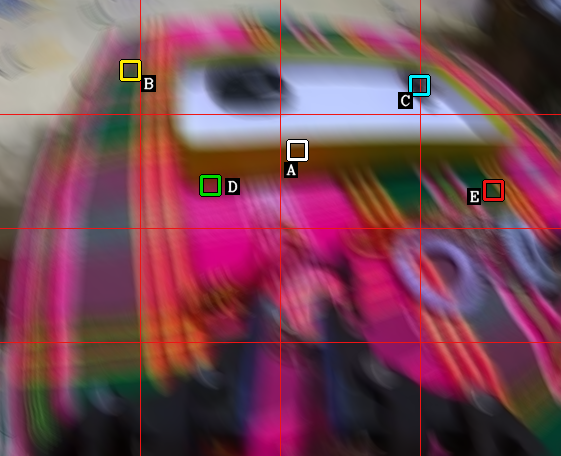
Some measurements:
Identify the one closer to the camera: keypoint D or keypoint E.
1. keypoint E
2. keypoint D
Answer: 2.
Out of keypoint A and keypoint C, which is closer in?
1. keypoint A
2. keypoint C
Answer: 1.
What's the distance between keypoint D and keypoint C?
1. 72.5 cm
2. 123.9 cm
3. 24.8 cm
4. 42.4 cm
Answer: 3.
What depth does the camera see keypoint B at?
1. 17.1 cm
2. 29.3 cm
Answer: 2.
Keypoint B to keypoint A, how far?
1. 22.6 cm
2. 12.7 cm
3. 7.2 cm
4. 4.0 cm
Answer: 1.
